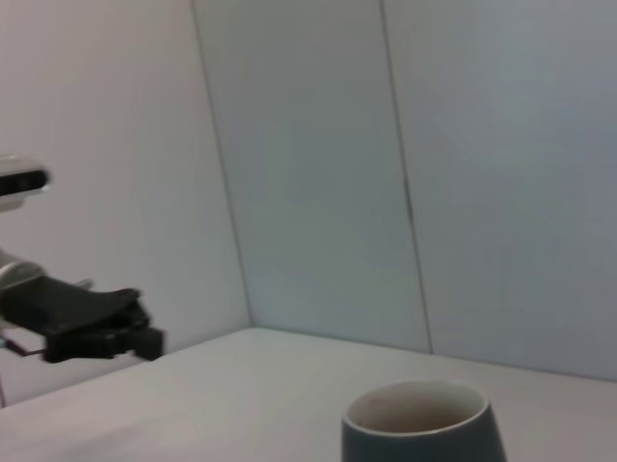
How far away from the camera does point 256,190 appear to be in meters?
0.901

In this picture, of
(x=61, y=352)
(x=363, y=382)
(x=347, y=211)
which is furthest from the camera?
(x=347, y=211)

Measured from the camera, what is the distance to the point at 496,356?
0.611 metres

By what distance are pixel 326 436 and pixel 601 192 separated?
31.3 cm

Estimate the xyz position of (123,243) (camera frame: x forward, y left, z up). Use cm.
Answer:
(87.4, 28.5, -1.6)

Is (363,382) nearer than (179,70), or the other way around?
(363,382)

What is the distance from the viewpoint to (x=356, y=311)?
0.770 meters

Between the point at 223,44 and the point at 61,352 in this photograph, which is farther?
the point at 223,44

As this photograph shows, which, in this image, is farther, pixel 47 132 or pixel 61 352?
pixel 47 132

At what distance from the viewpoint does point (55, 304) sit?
49.5 centimetres

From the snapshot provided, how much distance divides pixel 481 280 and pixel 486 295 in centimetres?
1.7

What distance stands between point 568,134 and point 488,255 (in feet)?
0.476

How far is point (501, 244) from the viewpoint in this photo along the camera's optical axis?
58.1 cm

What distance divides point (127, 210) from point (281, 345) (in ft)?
1.003

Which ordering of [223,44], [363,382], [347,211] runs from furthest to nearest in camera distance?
[223,44] → [347,211] → [363,382]

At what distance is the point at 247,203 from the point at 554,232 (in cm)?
51.4

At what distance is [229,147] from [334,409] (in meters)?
0.509

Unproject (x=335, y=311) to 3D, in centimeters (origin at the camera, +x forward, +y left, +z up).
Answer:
(80.5, -2.9, -10.9)

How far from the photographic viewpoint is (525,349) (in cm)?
58.3

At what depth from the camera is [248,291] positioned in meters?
0.978

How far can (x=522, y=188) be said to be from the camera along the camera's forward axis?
21.74 inches

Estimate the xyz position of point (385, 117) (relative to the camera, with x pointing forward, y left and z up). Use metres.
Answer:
(0.669, -0.080, 0.131)

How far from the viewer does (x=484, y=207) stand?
0.588m
